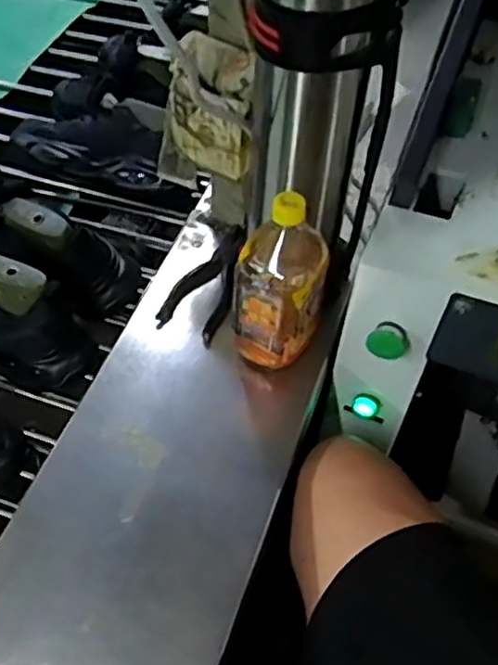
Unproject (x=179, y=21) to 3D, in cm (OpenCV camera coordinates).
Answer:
(-11.9, -50.3, 113.1)

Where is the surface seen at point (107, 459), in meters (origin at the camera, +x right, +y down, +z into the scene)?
(-0.151, 0.136, 0.689)

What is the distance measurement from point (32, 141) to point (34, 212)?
28.1 centimetres

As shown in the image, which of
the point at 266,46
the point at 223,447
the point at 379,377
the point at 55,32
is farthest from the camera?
the point at 55,32

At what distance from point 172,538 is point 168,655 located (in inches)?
4.19

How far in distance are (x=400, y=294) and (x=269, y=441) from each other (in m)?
0.201

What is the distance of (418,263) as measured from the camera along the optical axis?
690mm

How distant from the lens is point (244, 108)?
2.491ft

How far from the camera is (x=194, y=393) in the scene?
74.6 centimetres

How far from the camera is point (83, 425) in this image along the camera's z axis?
2.340 feet

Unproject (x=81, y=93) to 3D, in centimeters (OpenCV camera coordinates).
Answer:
(-28.9, -40.1, 114.6)

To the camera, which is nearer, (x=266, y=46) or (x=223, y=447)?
(x=266, y=46)

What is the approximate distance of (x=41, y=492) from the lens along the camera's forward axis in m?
0.645

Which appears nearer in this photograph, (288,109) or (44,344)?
(288,109)

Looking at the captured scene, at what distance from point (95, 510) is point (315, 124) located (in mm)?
434

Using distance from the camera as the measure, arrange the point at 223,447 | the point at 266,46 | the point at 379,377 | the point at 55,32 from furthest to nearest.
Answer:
the point at 55,32 > the point at 379,377 > the point at 223,447 > the point at 266,46

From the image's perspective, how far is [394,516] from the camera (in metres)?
0.655

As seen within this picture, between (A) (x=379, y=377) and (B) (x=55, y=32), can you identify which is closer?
(A) (x=379, y=377)

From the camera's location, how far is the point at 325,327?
811 millimetres

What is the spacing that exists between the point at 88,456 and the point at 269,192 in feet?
1.132

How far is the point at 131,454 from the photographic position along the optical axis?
0.694 meters

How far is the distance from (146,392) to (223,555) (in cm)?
21.1

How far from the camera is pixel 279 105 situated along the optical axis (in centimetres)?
65.9
